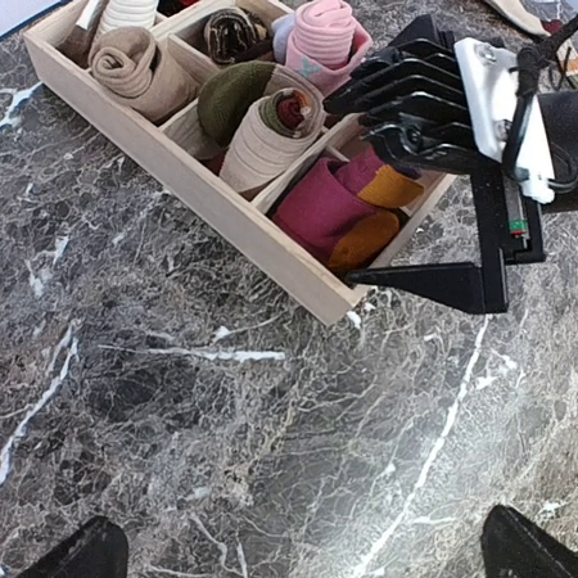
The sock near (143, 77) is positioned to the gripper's left.
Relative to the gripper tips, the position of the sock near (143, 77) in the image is higher.
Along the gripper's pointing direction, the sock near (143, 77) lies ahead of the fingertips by 0.192m.
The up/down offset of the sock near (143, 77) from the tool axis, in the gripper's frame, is 0.120m up.
